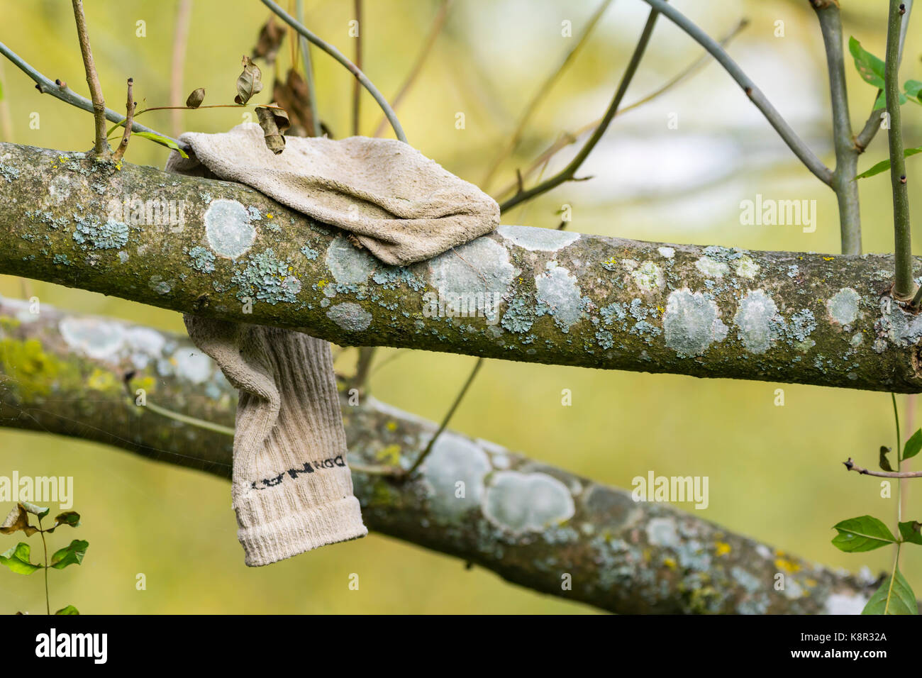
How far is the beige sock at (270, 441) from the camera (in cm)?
161.5
